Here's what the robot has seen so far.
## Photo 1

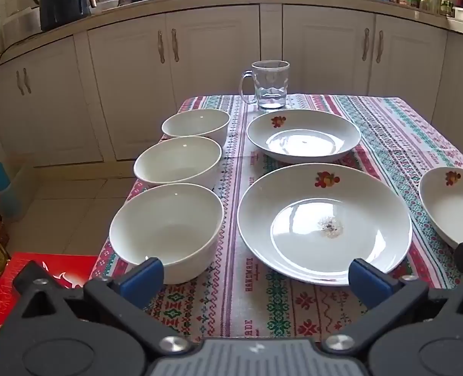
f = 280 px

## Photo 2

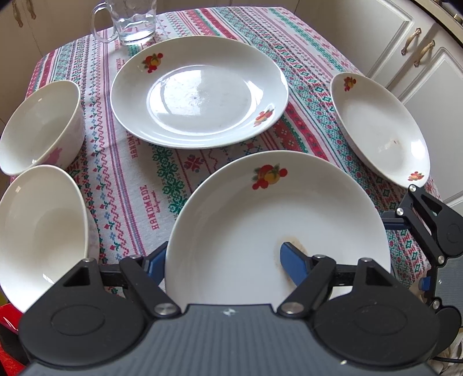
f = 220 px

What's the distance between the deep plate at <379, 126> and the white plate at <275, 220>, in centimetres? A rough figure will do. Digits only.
22
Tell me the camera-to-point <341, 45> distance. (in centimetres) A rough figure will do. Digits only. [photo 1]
98
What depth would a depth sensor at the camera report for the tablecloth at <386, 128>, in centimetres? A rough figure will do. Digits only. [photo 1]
49
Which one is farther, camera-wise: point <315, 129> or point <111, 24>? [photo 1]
point <111, 24>
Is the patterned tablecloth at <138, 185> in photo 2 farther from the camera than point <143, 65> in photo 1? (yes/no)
No.
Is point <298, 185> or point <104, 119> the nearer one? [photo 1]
point <298, 185>
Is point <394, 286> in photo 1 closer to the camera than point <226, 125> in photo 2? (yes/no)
Yes.
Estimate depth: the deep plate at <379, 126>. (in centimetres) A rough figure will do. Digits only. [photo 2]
24
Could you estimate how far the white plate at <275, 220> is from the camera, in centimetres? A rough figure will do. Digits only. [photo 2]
16
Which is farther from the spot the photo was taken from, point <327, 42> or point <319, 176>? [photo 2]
point <327, 42>
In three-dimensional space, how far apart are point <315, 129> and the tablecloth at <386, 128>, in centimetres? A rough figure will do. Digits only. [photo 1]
15
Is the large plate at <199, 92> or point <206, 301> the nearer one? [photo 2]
point <206, 301>
